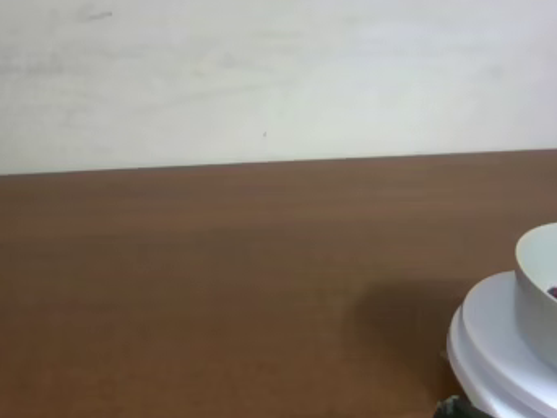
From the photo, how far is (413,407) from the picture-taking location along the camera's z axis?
322 mm

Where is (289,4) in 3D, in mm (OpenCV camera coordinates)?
(9, -212, 569)

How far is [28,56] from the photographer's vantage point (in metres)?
0.528

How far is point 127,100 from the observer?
22.53 inches

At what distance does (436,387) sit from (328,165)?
34.8 centimetres

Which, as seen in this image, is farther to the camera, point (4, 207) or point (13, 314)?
point (4, 207)

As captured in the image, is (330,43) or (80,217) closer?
(80,217)

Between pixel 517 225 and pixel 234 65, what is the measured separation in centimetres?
32.4

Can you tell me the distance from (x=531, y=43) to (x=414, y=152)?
0.167 m

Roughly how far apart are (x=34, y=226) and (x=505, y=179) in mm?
504

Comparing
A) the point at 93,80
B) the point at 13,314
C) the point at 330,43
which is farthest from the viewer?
the point at 330,43

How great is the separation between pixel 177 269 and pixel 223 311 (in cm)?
6.7

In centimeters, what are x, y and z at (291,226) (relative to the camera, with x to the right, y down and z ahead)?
(1.0, 1.7, 50.6)

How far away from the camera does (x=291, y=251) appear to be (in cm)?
46.7

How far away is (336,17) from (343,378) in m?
0.397

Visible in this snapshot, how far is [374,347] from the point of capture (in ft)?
1.202

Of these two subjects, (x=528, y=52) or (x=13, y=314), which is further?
(x=528, y=52)

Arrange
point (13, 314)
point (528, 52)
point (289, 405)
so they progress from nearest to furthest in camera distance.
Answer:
point (289, 405)
point (13, 314)
point (528, 52)

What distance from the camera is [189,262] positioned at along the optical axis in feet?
1.443

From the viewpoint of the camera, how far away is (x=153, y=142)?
0.599 m

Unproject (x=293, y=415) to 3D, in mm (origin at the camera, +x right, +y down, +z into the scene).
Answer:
(8, 121, 307)

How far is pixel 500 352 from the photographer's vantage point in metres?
0.313

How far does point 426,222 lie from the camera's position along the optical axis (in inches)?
20.95
